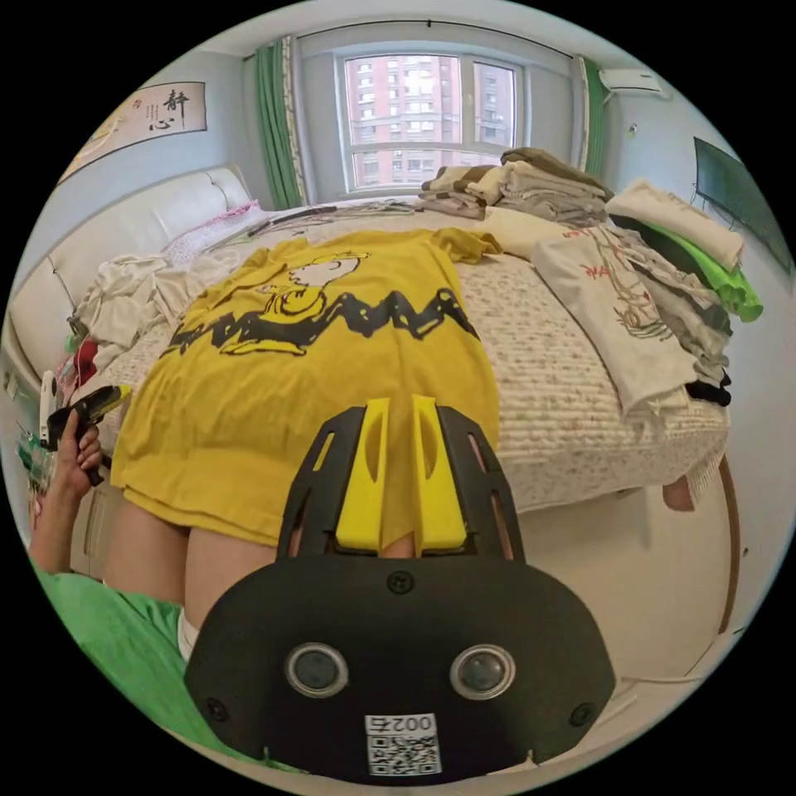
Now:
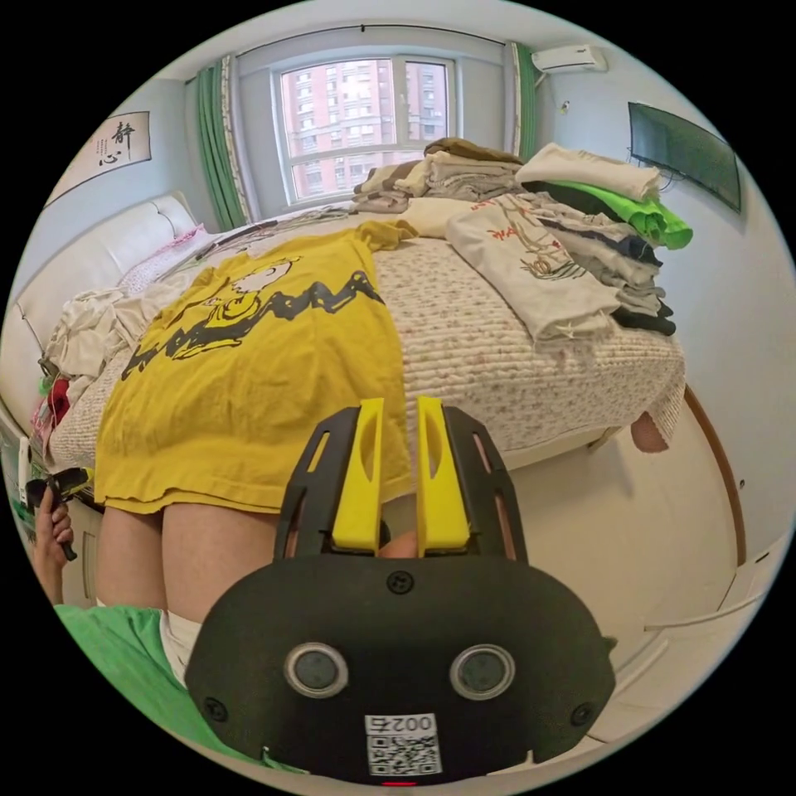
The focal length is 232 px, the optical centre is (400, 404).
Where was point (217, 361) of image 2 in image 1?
[276, 372]
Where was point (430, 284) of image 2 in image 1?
[523, 320]
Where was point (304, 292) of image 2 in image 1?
[382, 302]
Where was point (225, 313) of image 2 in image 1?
[284, 306]
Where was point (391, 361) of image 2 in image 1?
[489, 417]
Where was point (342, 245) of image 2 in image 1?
[417, 249]
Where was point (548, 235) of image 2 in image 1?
[639, 283]
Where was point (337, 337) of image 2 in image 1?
[426, 374]
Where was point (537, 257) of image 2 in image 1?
[628, 307]
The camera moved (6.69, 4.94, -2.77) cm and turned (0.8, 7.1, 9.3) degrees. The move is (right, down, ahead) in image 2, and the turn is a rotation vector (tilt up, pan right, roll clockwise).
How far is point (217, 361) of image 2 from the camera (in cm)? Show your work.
Same point in image 1: (276, 372)
Lens distortion: too large to triangulate
Depth by eye ≈ 24.7 cm
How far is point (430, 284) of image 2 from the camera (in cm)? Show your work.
Same point in image 1: (523, 320)
Lens distortion: too large to triangulate
Depth by eye ≈ 33.2 cm
